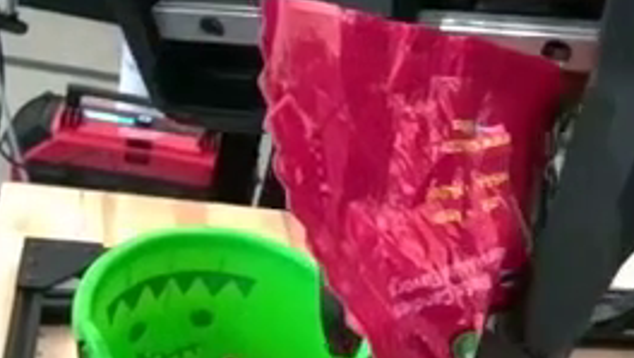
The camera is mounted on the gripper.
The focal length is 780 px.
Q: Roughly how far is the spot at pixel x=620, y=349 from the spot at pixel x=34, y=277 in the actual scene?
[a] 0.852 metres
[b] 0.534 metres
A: b
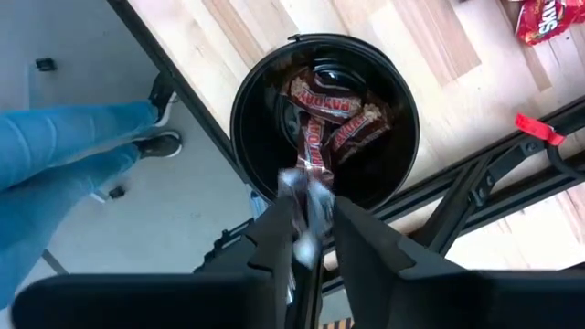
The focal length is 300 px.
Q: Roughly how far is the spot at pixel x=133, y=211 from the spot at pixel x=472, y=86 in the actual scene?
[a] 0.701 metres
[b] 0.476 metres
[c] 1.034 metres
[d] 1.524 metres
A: d
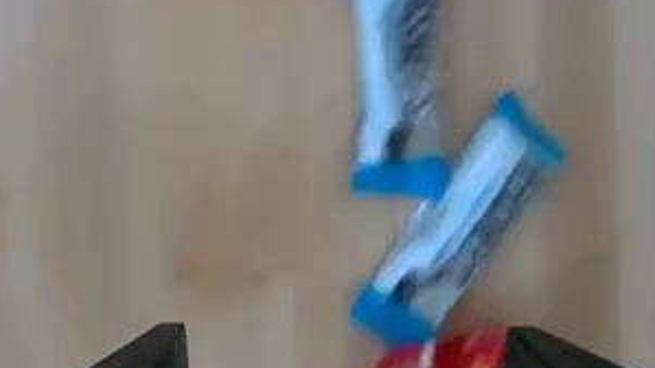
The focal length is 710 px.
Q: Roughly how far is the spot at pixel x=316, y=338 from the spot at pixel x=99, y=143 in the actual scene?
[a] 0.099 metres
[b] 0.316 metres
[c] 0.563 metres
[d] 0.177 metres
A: a
